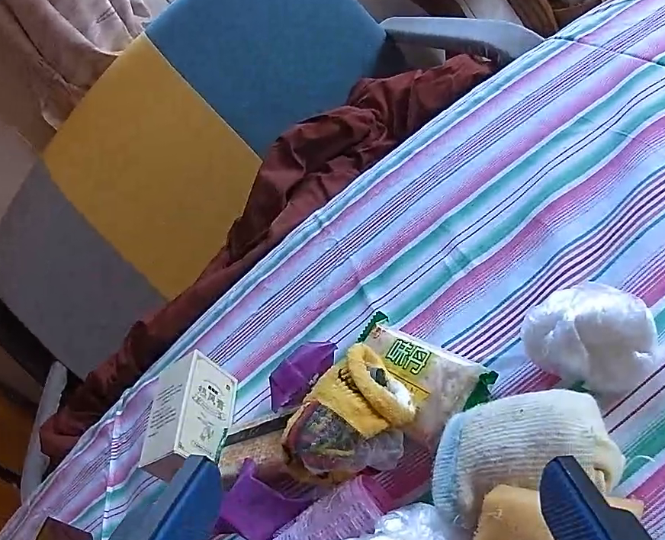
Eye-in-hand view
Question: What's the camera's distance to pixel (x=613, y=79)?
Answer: approximately 32.7 centimetres

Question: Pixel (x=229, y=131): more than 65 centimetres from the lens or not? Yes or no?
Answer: yes

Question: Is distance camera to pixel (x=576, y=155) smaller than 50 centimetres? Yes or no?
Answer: yes

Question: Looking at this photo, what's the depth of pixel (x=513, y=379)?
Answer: approximately 22.4 centimetres

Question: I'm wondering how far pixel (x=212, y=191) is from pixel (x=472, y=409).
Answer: approximately 87.4 centimetres

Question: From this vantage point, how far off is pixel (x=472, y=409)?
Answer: approximately 18.9 centimetres

